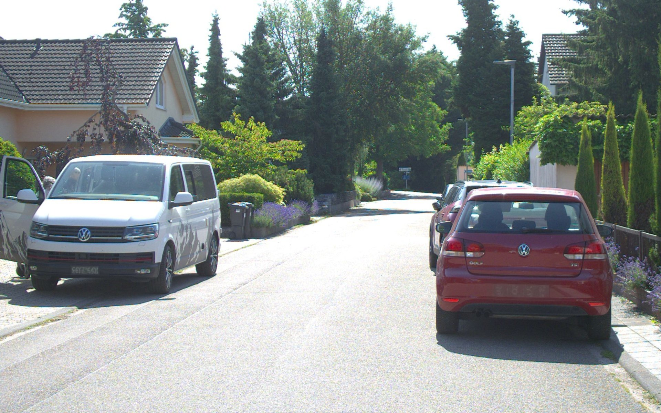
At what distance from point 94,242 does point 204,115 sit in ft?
103

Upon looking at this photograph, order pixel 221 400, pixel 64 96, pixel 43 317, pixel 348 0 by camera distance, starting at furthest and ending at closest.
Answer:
pixel 348 0, pixel 64 96, pixel 43 317, pixel 221 400

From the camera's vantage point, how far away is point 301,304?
580 inches

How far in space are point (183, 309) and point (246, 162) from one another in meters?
29.9

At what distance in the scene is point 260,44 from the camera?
53809mm

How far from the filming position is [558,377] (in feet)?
32.0

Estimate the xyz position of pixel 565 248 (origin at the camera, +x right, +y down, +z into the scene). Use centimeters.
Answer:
(224, 44, 1116)

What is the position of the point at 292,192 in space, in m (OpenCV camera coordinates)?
(-1.14, -0.32, 37.08)

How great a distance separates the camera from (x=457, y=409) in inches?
324

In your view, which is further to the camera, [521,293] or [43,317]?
[43,317]

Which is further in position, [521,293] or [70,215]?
[70,215]

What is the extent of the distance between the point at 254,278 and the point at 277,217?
13.6 m

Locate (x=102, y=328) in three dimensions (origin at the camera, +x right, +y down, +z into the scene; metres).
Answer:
(-2.45, 1.37, 12.80)

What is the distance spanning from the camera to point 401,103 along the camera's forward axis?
63.0 metres

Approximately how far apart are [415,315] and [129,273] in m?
4.18

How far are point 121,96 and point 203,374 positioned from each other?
78.4ft

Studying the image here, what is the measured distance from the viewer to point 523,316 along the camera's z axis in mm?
11201

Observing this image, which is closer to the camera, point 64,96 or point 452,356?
point 452,356

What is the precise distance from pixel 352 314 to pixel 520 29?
162 ft

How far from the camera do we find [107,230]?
15.7 meters

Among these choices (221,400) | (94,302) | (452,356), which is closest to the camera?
(221,400)

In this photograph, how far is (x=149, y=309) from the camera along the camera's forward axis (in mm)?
14540

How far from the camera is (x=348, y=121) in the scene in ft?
188
